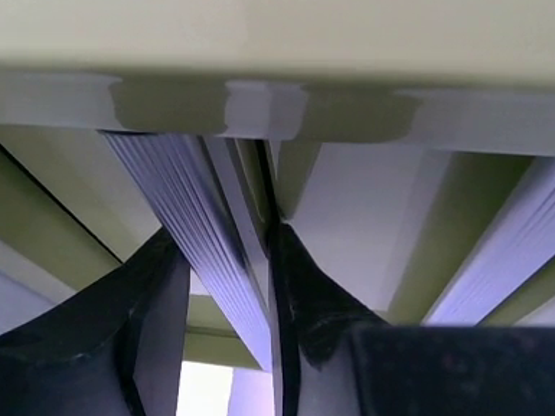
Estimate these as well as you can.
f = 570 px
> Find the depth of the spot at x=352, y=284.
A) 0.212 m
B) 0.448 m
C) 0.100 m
C) 0.100 m
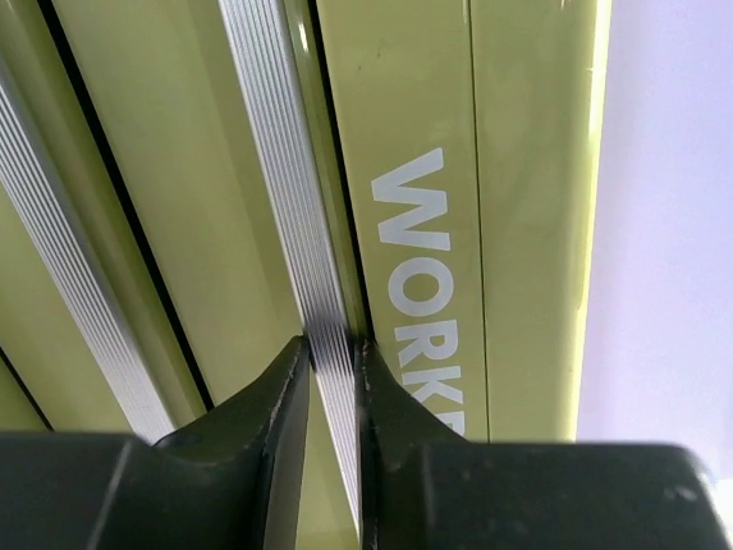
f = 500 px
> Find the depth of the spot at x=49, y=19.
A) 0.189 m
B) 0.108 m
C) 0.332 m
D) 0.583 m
B) 0.108 m
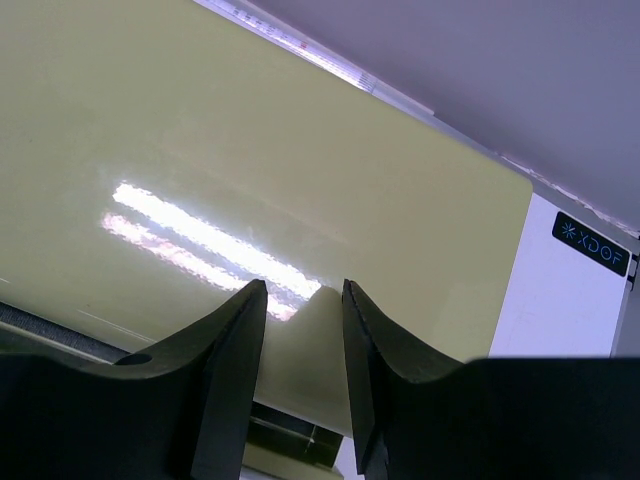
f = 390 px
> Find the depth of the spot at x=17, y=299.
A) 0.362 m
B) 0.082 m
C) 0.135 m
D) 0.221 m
C) 0.135 m
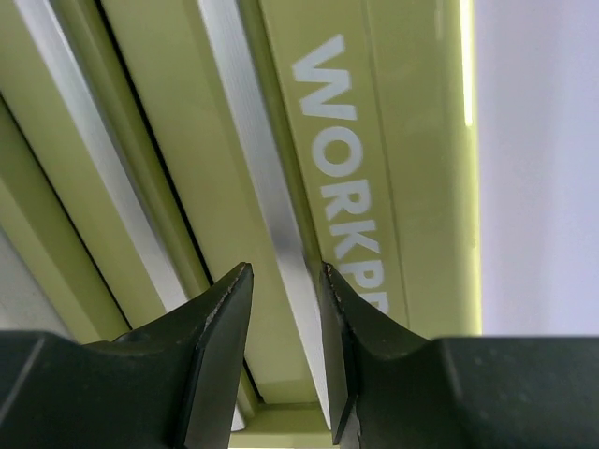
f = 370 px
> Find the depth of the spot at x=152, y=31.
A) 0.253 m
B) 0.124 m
B) 0.124 m
